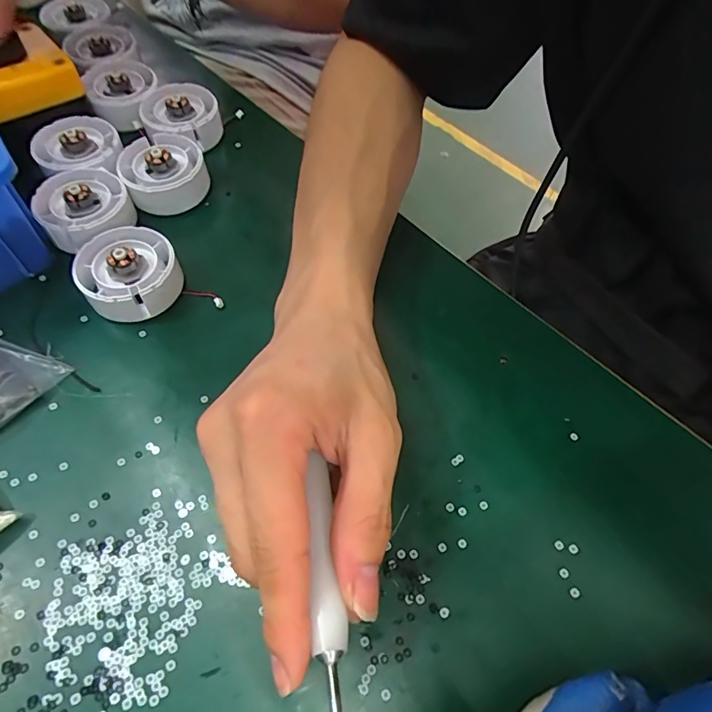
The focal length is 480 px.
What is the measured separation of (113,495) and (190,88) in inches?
11.43

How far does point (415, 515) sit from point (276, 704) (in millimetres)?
95

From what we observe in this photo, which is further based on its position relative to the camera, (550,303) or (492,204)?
(492,204)

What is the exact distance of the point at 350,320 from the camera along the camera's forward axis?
214 mm

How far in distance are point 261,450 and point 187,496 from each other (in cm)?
9.0

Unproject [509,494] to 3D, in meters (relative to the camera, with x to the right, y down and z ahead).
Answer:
(0.075, 0.068, 0.233)

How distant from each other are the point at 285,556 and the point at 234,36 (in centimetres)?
61.7

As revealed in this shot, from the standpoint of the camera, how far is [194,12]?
54.8 cm

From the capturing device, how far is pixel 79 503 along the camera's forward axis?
0.726 ft

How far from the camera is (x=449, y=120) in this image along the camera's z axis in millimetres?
416

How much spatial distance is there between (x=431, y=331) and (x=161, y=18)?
0.561 m

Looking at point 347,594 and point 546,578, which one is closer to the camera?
point 347,594

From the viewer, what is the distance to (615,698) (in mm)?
153

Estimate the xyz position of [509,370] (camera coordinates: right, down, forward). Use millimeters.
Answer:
(88, 8, 272)

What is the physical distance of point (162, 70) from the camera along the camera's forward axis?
450 millimetres

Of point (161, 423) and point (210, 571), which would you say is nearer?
point (210, 571)

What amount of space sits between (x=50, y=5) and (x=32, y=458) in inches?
16.05

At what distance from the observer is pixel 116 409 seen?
0.247 metres

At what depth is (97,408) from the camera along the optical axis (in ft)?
0.810

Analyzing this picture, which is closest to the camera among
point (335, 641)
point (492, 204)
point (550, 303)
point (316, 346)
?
point (335, 641)

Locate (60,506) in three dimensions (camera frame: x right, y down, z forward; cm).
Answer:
(-13.7, 7.0, 22.0)

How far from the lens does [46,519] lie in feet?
0.713

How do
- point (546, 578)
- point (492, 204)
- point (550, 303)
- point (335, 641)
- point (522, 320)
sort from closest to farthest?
1. point (335, 641)
2. point (546, 578)
3. point (522, 320)
4. point (550, 303)
5. point (492, 204)
